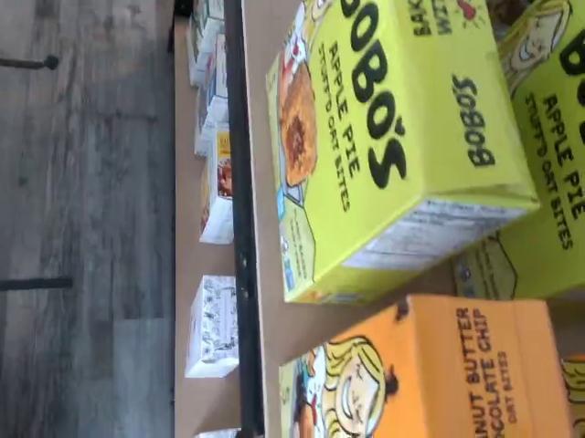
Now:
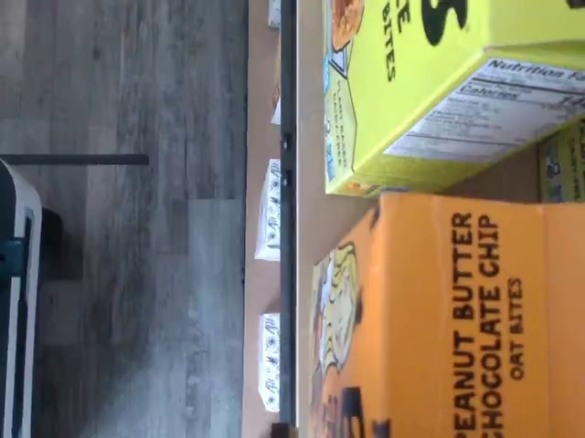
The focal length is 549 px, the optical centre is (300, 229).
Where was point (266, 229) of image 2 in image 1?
[200, 344]
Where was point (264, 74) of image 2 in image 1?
[191, 197]
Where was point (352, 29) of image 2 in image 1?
[306, 171]
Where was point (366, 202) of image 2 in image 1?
[322, 307]
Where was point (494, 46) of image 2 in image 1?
[429, 191]
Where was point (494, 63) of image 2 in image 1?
[428, 202]
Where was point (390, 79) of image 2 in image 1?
[345, 210]
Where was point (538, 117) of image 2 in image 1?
[456, 236]
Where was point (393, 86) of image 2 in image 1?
[348, 215]
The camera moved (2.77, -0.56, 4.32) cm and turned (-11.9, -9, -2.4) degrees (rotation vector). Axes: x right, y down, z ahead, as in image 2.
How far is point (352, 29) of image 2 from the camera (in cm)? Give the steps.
In image 1: (306, 171)
Lens distortion: small
With the camera's turn undone = (306, 171) rotated by (11.9, 9, 2.4) degrees = (401, 52)
Shift in x = 401 - 352 = 49 px
Pixels from centre = 401 - 300 = 101 px
Depth = (focal length · move right - pixels from centre · move ahead) / shift = (549 · 2.77 - 101 · 4.32) / 49 = (1520.73 - 436.32) / 49 = 1084.41 / 49 = 22.1 cm
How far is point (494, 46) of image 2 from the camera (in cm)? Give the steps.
In image 1: (429, 191)
Lens distortion: small
With the camera's turn undone = (429, 191) rotated by (11.9, 9, 2.4) degrees = (536, 76)
Shift in x = 536 - 494 = 42 px
Pixels from centre = 536 - 300 = 236 px
Depth = (focal length · move right - pixels from centre · move ahead) / shift = (549 · 2.77 - 236 · 4.32) / 42 = (1520.73 - 1019.52) / 42 = 501.21 / 42 = 11.9 cm
